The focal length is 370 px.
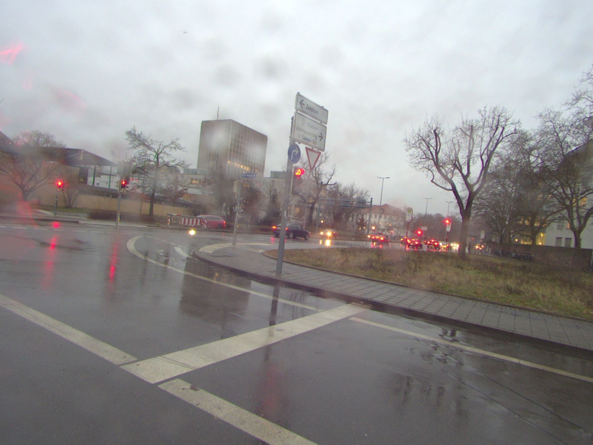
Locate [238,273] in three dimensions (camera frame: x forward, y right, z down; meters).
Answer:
(11.05, -1.77, 1.48)

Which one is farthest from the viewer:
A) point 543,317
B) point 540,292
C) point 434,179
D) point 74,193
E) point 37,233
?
point 74,193

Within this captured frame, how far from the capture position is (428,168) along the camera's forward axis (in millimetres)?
28237

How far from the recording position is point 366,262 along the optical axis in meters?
14.7

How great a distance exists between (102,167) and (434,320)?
85.5 metres

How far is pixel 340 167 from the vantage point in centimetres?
1151

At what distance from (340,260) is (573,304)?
7.41 m

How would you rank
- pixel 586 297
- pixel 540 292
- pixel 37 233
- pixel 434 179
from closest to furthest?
pixel 586 297, pixel 540 292, pixel 37 233, pixel 434 179

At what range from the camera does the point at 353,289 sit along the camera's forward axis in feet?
32.0

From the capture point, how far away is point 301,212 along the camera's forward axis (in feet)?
223

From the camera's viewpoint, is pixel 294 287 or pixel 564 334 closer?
pixel 564 334

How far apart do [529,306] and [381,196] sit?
212 feet

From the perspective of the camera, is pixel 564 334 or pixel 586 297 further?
pixel 586 297

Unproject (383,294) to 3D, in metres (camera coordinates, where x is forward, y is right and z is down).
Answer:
(9.40, 2.24, 1.80)

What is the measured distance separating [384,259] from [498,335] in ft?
30.4

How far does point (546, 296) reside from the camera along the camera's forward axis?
35.6 ft

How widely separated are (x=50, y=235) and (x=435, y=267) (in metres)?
15.2

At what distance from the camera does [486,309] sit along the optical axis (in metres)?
9.00

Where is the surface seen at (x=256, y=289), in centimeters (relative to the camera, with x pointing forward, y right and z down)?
(882, -98, 156)

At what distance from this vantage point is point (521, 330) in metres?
7.30

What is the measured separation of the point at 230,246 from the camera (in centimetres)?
1771

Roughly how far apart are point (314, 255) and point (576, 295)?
912cm

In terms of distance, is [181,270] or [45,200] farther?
[45,200]
